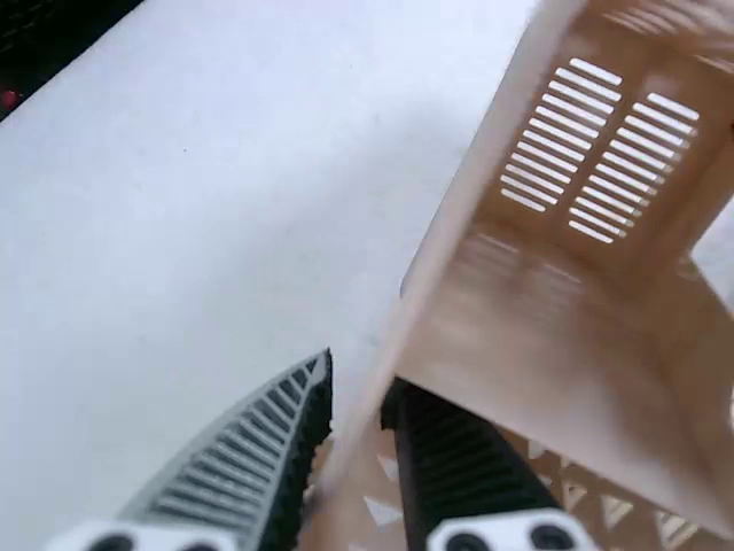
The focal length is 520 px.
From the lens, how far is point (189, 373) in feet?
1.012

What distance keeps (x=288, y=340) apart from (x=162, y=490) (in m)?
0.213

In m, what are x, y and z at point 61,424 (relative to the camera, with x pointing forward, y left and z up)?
(0.322, 0.189, -0.092)

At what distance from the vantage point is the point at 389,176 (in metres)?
0.293

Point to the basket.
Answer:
[574, 323]

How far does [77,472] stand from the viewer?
1.041ft

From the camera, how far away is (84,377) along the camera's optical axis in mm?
323

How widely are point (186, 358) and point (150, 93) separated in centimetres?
16.9

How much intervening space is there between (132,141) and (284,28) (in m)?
0.120

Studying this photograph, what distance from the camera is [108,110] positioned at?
33.8cm

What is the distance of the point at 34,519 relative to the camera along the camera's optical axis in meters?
0.320

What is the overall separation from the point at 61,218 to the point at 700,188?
361 millimetres

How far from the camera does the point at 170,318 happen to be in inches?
12.41

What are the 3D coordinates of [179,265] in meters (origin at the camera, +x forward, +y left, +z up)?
(0.317, 0.115, 0.006)

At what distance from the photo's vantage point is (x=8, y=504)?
32.5 centimetres
